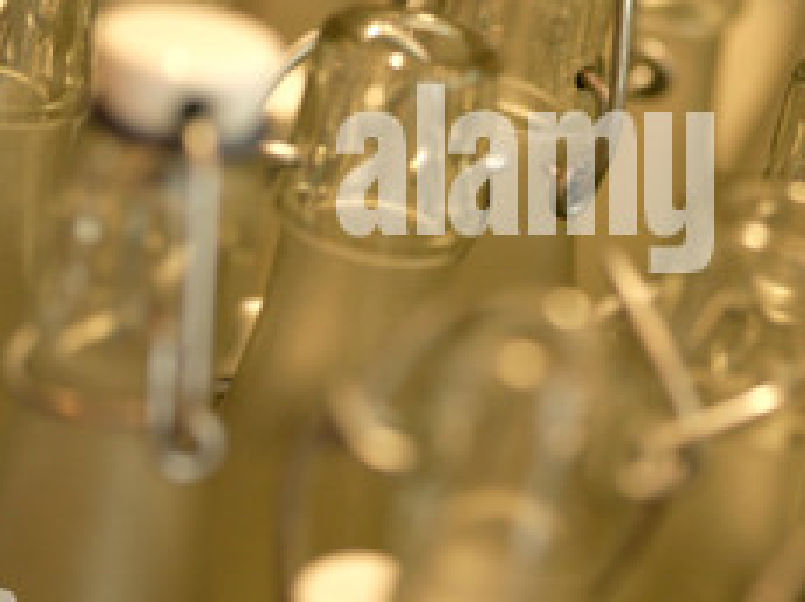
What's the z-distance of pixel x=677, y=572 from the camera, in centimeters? 53.3 centimeters.
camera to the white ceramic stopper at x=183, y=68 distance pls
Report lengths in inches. 19.3 inches.
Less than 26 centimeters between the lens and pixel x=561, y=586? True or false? False.
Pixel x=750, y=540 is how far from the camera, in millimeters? 527 millimeters.
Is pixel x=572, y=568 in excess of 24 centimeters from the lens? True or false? True.
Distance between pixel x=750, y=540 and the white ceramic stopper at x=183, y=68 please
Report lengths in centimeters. 10.8 centimeters.
